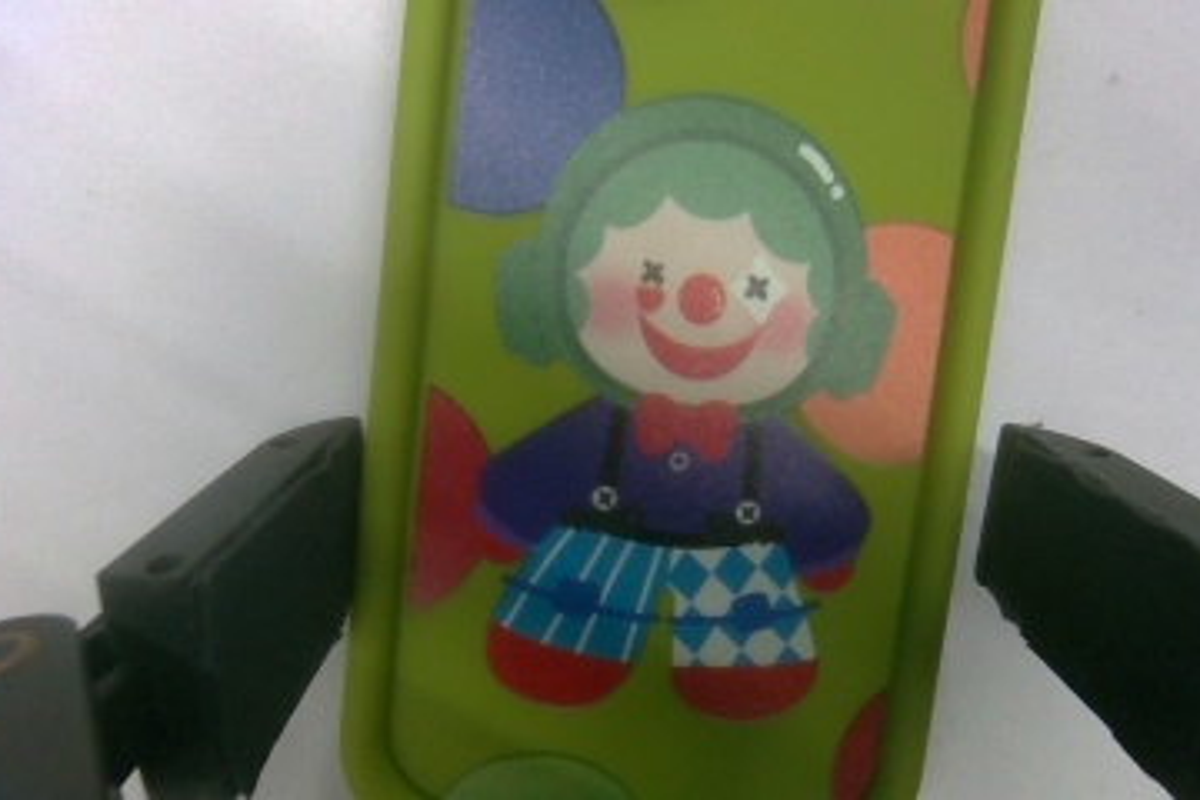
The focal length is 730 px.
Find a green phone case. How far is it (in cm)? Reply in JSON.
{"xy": [701, 178], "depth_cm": 9.1}
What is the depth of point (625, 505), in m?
0.09
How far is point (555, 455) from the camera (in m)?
0.09
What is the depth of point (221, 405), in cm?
10.2
